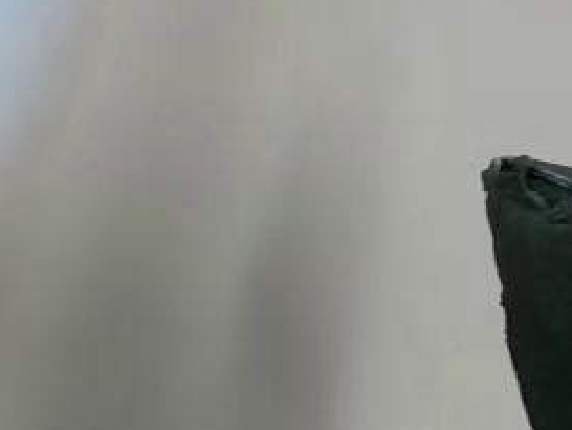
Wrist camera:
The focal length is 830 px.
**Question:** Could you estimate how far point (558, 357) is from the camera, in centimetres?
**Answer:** 8.8 centimetres

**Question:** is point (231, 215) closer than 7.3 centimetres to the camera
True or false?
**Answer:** false

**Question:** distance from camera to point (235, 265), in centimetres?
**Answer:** 16.7 centimetres

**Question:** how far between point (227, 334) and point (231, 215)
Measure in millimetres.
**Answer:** 26 millimetres

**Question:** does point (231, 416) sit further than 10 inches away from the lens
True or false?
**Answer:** false

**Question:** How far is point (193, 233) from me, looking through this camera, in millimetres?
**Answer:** 169 millimetres

